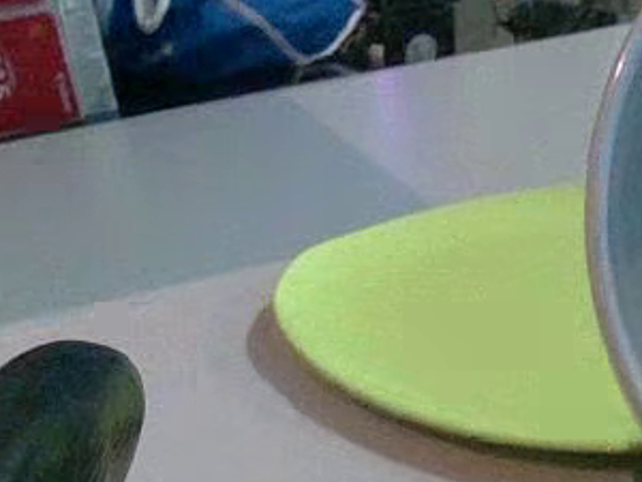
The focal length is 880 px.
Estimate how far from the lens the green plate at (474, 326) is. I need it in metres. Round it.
Approximately 0.35 metres.
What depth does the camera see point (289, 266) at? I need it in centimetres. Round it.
40 centimetres.
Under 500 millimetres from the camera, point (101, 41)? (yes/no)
No
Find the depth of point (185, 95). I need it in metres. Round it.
Approximately 0.90 metres.
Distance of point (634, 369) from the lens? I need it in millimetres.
That's 165 millimetres.
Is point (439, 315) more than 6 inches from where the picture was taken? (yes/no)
Yes
